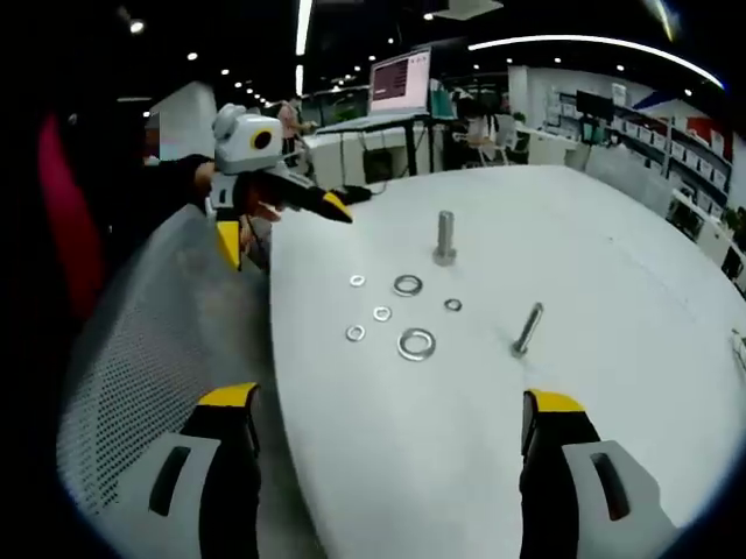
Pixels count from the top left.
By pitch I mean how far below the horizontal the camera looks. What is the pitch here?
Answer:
39 degrees.
